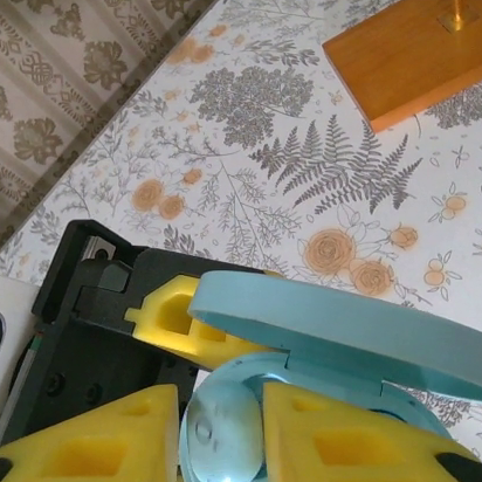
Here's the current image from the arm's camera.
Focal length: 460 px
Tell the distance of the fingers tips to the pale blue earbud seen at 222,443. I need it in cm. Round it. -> 1
